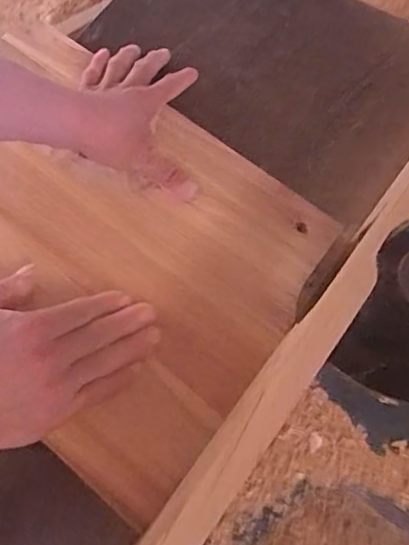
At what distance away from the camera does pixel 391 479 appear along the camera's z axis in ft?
1.125

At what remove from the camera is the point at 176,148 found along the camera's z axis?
1.675 feet

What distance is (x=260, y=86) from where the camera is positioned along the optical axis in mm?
583

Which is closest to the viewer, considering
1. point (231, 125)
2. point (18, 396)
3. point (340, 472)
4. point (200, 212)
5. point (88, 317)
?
point (340, 472)

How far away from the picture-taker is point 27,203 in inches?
18.82

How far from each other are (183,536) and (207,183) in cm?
28.8

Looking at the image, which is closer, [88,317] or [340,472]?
[340,472]

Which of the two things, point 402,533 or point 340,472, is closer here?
point 340,472

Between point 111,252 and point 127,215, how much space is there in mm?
37

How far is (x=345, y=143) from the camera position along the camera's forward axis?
0.567m

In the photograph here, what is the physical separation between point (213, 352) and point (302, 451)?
0.132m

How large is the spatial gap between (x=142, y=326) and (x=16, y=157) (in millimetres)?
196

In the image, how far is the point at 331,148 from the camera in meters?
0.564

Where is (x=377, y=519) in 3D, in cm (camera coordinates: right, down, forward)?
(12.2, 17.5, 44.8)

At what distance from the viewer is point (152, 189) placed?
1.610 ft

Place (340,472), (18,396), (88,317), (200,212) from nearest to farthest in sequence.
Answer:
1. (340,472)
2. (18,396)
3. (88,317)
4. (200,212)

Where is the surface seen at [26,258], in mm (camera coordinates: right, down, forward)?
(-149, -12, 459)

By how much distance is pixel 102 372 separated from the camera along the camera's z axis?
0.418 m

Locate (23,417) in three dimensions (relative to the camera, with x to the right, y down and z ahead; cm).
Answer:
(-12.6, 9.8, 39.1)

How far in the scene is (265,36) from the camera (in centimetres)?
60.4

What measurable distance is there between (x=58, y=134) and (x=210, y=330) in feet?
0.644

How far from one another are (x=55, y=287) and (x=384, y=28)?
18.07 inches

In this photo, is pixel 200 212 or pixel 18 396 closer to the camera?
pixel 18 396
